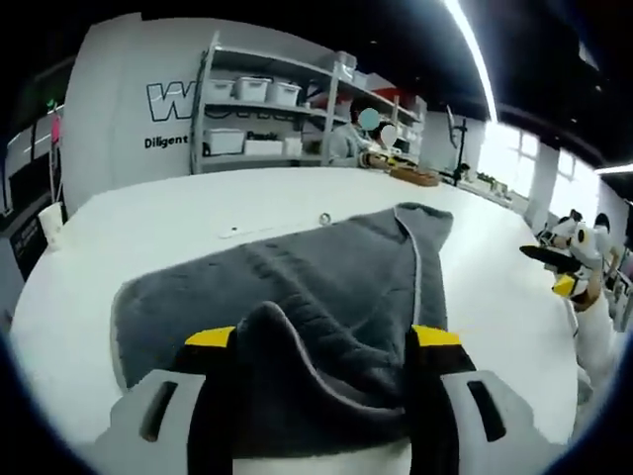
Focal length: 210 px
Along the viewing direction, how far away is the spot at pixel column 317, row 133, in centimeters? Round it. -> Roughly 291cm.
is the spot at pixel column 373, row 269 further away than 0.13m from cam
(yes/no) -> Yes
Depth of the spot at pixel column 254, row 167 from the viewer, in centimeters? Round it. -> Approximately 250cm.
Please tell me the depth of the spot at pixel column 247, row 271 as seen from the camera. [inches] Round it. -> About 9in from the camera.
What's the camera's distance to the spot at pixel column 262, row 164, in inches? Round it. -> Around 100in.
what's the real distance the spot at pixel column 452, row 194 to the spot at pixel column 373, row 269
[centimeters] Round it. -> Estimated: 119cm.
